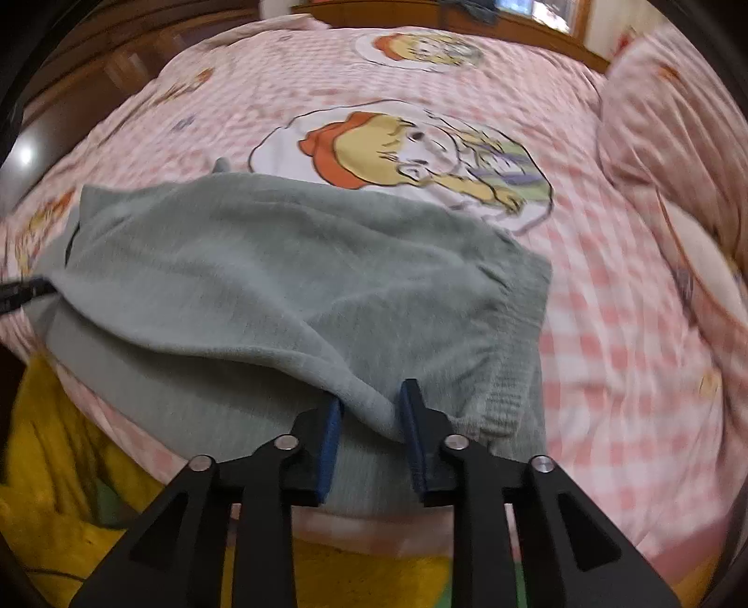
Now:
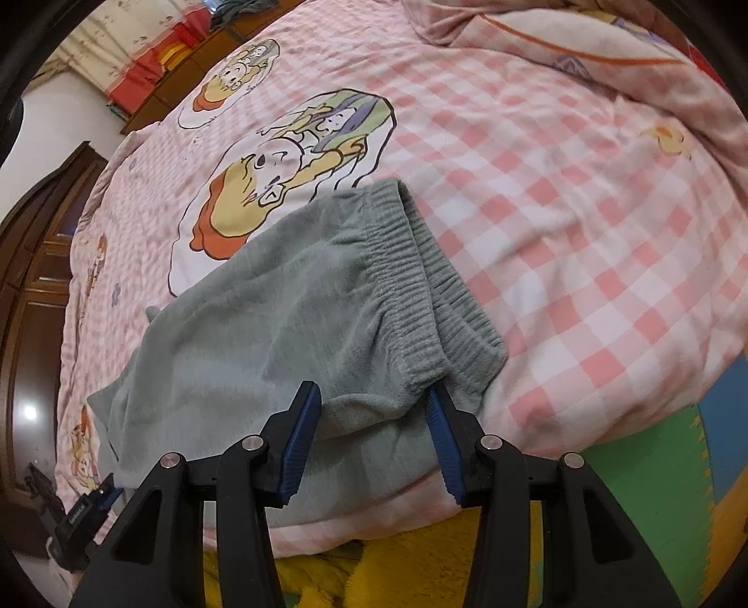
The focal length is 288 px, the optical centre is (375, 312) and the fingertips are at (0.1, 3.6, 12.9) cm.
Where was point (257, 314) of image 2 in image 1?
[342, 259]
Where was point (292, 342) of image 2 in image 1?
[376, 316]
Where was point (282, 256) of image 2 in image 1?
[406, 233]
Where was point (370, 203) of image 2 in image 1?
[525, 263]
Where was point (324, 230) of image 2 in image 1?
[465, 248]
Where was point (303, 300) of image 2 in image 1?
[421, 291]
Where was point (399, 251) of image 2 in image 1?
[530, 318]
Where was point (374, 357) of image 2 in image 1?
[452, 388]
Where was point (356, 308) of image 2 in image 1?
[462, 336]
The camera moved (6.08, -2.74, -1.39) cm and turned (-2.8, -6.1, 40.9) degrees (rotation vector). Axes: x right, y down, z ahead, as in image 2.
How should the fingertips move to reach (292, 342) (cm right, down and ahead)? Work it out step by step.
Same point in image 1: (376, 316)
Lens distortion: small
With the camera's turn undone = (376, 316) rotated by (2.8, 6.1, -40.9) degrees = (402, 291)
Disparity in x = 402 - 292 = 110 px
Pixels from centre = 402 - 375 = 27 px
Depth = (focal length × move right - pixels from centre × move ahead) / disparity = (288 × 6.08 - 27 × (-1.39)) / 110 = (1751.04 - (-37.53)) / 110 = 1788.57 / 110 = 16.3 cm
Right of the camera ≈ -4.9 cm
Down from the camera ≈ 1.7 cm
Offset = (right, down, depth) - fingertips = (-4.9, 1.7, 16.3) - (0.1, 3.6, 12.9) = (-5.0, -1.9, 3.4) cm
Between the fingers? no
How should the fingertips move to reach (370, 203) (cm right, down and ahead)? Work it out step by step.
Same point in image 1: (525, 263)
Lens distortion: too large to triangulate
Estimated depth ≈ 15.0 cm
Right of the camera ≈ -0.3 cm
Down from the camera ≈ -6.0 cm
Offset = (right, down, depth) - fingertips = (-0.3, -6.0, 15.0) - (0.1, 3.6, 12.9) = (-0.4, -9.6, 2.1) cm
Between the fingers? no
